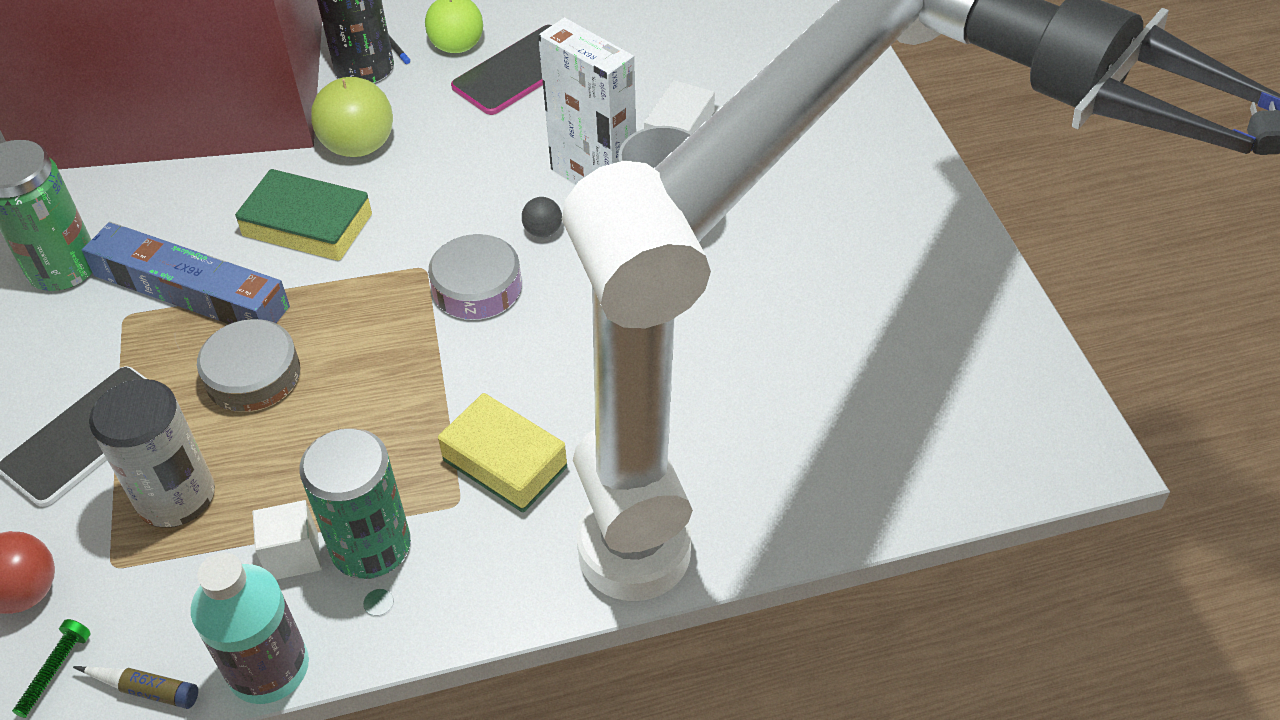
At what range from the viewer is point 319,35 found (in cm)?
151.2

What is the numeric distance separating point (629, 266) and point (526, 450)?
1.226ft

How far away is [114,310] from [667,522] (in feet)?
1.988

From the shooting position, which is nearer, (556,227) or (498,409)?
(498,409)

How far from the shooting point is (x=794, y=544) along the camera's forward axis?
3.567 feet

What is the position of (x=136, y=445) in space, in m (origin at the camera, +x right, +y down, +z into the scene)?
(-0.382, 0.065, 1.016)

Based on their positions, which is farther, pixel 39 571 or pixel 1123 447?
pixel 1123 447

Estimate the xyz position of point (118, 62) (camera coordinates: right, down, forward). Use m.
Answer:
(-0.505, -0.288, 1.296)

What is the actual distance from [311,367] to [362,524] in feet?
0.825

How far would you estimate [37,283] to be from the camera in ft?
4.156

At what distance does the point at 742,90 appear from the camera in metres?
0.910

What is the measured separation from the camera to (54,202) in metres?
1.210

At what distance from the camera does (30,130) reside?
1347mm

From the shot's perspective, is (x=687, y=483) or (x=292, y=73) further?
(x=292, y=73)

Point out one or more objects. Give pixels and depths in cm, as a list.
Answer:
- can (152, 452): 102.9 cm
- coin (378, 602): 105.8 cm

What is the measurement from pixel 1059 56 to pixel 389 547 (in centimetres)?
63.1

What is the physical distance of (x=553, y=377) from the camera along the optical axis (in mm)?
1202

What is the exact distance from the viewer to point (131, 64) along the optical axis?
1300 mm
